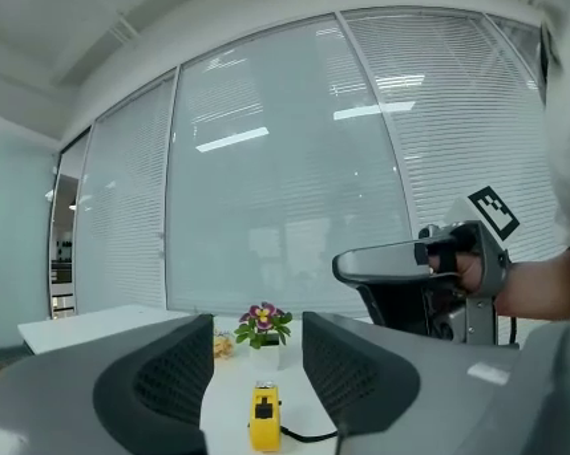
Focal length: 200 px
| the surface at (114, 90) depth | 122 cm |
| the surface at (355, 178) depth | 75 cm |
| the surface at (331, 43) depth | 83 cm |
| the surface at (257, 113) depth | 88 cm |
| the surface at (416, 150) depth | 70 cm |
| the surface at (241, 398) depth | 32 cm |
